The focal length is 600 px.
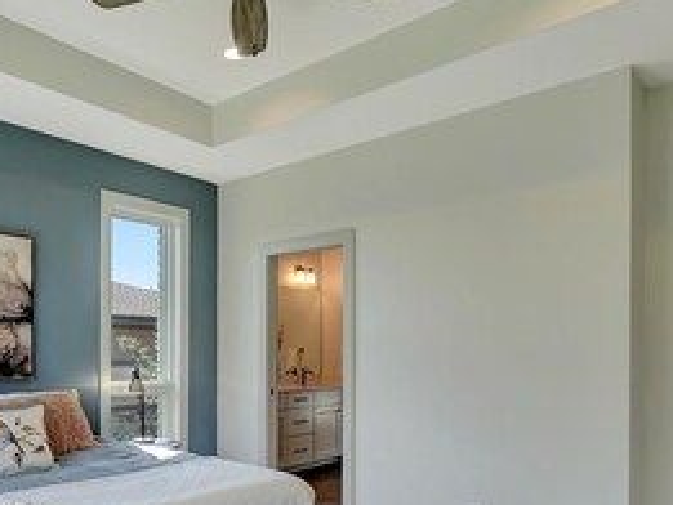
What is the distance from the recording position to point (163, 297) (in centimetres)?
504

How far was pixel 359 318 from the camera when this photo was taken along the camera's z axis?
4431 mm

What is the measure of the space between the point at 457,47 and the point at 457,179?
936 mm

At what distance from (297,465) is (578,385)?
3.20 meters

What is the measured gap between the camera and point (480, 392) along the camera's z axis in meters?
3.79

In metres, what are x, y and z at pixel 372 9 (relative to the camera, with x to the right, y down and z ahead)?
(0.15, -1.23, 3.42)

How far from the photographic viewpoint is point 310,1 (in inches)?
130

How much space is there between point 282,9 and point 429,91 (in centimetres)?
97

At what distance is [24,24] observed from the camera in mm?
3379

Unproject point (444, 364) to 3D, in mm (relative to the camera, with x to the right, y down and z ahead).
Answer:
(675, 762, 3968)

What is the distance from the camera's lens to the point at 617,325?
11.1 feet

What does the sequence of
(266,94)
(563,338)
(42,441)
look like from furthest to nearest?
(266,94) > (563,338) > (42,441)

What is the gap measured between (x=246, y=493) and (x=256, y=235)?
9.49 feet

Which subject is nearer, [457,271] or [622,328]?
[622,328]

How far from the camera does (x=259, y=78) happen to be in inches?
165

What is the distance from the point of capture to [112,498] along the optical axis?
2.30 metres

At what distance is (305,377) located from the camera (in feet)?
22.0

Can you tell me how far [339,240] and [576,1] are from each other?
2164 millimetres

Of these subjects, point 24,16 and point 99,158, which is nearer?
point 24,16

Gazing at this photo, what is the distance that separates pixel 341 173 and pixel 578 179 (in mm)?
1697

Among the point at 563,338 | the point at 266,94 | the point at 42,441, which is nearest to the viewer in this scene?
the point at 42,441

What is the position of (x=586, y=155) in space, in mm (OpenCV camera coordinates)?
(1338, -488, 3622)
